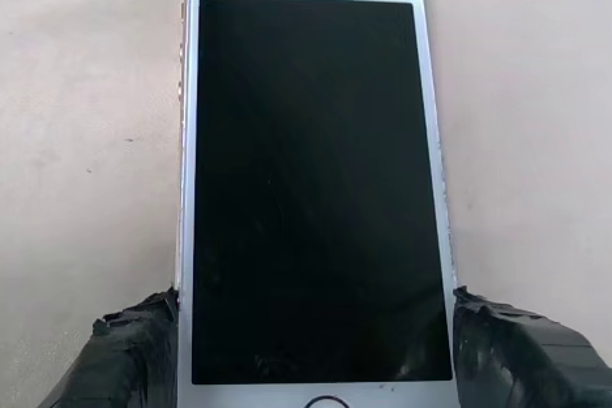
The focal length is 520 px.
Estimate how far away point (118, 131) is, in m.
0.115
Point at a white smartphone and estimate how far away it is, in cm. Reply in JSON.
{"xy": [315, 271], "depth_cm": 10.3}
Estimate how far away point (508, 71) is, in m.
0.124
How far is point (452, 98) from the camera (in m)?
0.120
